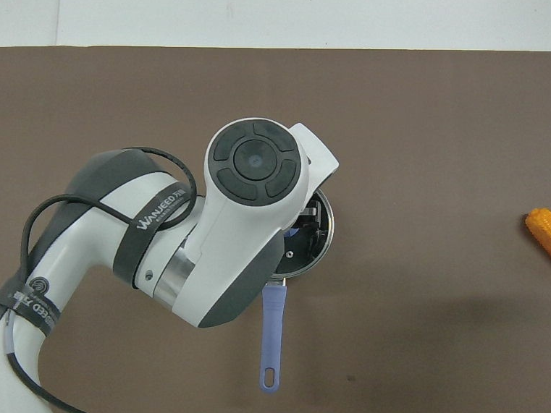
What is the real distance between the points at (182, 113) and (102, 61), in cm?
17.9
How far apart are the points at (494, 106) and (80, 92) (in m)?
0.772
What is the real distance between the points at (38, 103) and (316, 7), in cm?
54.9
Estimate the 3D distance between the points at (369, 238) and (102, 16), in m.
0.650
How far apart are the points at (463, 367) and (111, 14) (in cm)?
90.8
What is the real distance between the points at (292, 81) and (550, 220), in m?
0.517
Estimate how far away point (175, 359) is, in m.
0.851
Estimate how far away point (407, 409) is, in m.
0.848
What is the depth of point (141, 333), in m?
0.858
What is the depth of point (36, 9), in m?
0.937
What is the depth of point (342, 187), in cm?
89.3
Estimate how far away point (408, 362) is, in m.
0.854
